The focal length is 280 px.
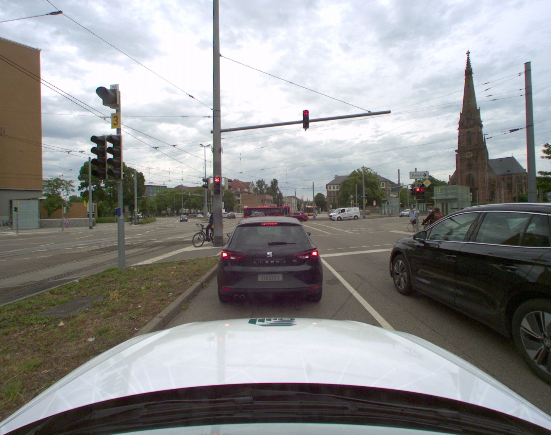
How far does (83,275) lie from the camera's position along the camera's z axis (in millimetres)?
7366

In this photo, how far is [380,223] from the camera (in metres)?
32.0

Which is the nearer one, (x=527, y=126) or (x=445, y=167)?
(x=527, y=126)

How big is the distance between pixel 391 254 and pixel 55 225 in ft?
180

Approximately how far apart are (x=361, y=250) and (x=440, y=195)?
31.5 metres

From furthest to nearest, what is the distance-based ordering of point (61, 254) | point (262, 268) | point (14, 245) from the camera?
point (14, 245) → point (61, 254) → point (262, 268)

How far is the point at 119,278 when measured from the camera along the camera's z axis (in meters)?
6.39

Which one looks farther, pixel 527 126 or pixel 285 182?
pixel 285 182

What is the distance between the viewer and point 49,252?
12.9 m

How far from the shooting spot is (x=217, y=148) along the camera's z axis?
13.0 meters

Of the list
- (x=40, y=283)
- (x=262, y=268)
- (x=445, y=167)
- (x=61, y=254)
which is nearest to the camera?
(x=262, y=268)

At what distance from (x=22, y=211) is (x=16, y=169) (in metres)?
26.7

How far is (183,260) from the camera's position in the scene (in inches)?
338

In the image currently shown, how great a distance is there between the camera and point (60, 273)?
791cm

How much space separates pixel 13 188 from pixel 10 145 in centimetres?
866

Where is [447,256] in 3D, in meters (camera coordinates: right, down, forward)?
(2.30, 0.51, 3.91)

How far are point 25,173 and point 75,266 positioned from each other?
68785mm

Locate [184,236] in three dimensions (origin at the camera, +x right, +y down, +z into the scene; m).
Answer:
(-6.84, 1.35, 21.12)

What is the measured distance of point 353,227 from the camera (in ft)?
88.8

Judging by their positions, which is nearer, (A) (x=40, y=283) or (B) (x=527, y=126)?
(A) (x=40, y=283)

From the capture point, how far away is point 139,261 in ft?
31.0

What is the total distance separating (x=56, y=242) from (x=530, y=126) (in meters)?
30.9

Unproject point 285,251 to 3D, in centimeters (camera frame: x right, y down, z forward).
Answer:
(15, 50, 435)
